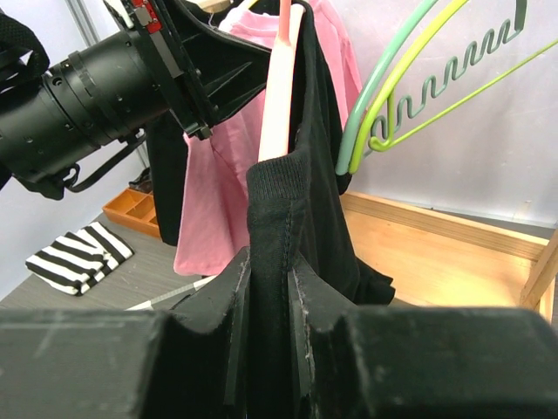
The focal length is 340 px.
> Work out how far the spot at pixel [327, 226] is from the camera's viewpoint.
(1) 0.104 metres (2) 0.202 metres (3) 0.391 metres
2
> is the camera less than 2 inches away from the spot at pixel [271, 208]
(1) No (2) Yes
1
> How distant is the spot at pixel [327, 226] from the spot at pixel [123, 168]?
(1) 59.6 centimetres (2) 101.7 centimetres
2
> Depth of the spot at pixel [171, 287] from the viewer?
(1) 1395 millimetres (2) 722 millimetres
2
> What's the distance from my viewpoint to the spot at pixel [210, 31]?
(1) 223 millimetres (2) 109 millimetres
1
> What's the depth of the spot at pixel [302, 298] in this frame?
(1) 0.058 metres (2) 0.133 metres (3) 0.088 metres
3
